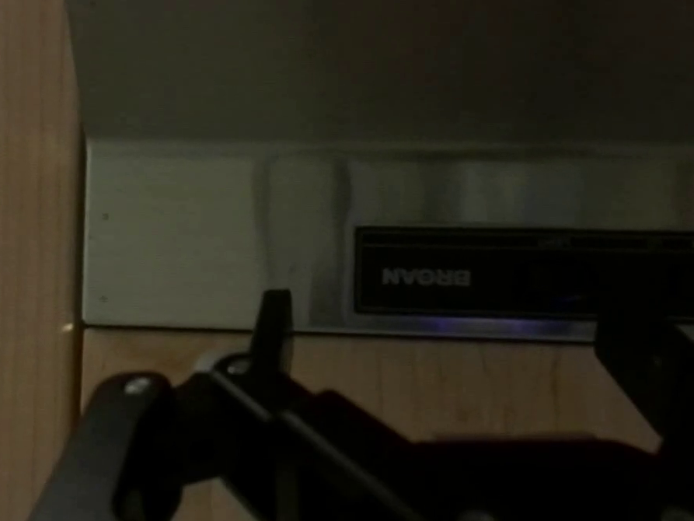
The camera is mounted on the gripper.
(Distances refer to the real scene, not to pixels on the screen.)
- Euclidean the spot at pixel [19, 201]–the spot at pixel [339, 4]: 144 millimeters
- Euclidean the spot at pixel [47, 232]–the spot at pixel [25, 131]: 39 millimeters
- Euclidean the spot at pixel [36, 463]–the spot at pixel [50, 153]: 114 millimeters
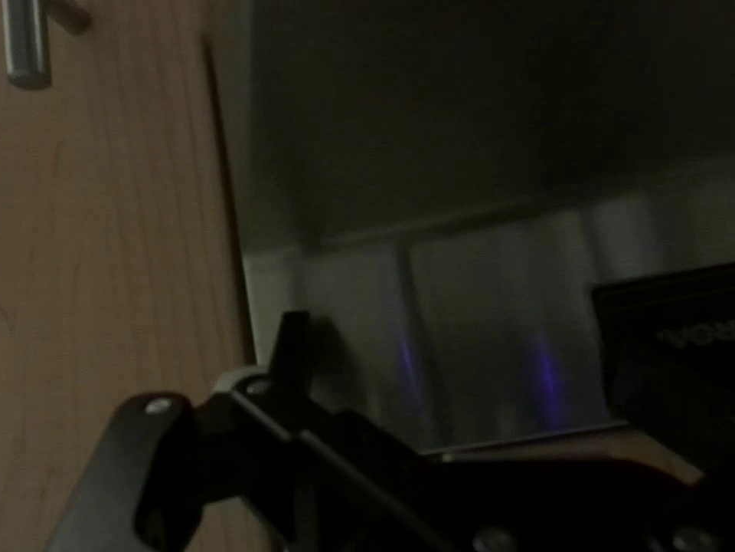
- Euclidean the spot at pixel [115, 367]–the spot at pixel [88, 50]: 114 millimeters
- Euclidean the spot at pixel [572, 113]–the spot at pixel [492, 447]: 89 millimeters
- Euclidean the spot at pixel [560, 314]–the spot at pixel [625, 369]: 22 millimeters
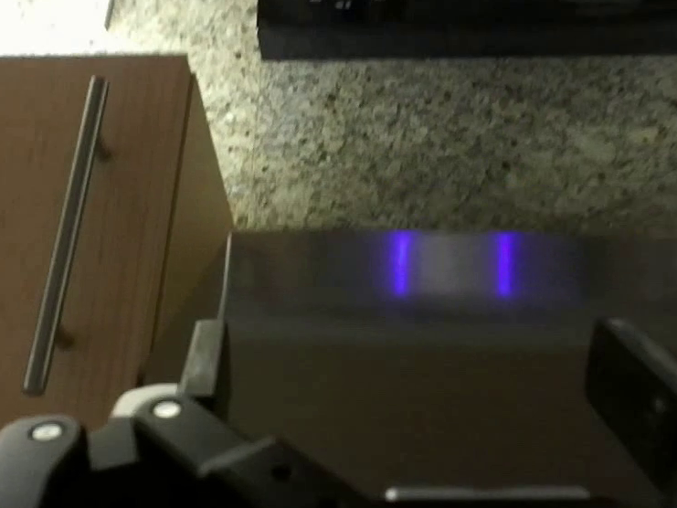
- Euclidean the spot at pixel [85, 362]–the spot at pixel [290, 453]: 308 millimeters
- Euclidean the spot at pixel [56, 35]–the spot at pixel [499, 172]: 634 millimeters
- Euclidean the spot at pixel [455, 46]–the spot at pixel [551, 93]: 134 millimeters
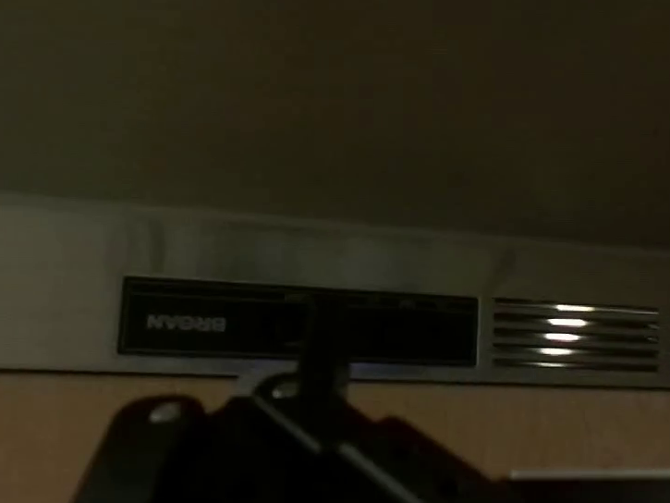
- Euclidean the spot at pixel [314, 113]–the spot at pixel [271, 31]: 38 millimeters
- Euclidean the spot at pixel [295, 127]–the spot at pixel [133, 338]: 108 millimeters
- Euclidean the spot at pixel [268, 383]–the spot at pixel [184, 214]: 172 millimeters
